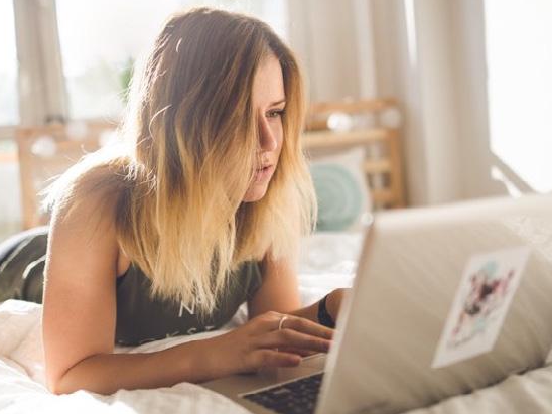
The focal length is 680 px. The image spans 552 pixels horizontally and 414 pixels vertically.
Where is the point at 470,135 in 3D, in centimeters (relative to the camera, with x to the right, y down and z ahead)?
(71, -26, 249)

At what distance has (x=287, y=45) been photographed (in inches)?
43.4

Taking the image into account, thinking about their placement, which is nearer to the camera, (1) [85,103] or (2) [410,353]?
(2) [410,353]

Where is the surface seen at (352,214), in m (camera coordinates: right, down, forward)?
(0.28, 0.03, 2.49)

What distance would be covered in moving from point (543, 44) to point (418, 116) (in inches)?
28.5

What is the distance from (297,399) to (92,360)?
1.09ft

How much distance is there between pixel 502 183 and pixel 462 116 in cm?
38

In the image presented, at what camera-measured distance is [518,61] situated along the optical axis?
6.97 ft

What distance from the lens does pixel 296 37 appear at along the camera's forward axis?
3034mm

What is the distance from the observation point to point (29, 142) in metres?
2.53

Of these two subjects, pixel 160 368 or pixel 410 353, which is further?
pixel 160 368

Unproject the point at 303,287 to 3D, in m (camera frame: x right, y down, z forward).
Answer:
(0.06, 0.18, 1.49)

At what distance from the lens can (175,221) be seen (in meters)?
1.00

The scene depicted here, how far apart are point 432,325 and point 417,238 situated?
0.38 ft

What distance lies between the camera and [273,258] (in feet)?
4.19

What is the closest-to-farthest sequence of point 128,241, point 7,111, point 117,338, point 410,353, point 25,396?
point 410,353 → point 25,396 → point 128,241 → point 117,338 → point 7,111

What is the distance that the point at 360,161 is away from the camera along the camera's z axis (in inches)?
105

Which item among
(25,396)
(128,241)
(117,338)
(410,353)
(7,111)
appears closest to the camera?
(410,353)

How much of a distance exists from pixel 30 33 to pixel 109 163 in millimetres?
1945

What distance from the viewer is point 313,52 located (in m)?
3.05

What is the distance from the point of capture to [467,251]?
593 mm

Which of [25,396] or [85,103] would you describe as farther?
[85,103]

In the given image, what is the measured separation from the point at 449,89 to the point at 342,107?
0.43 meters
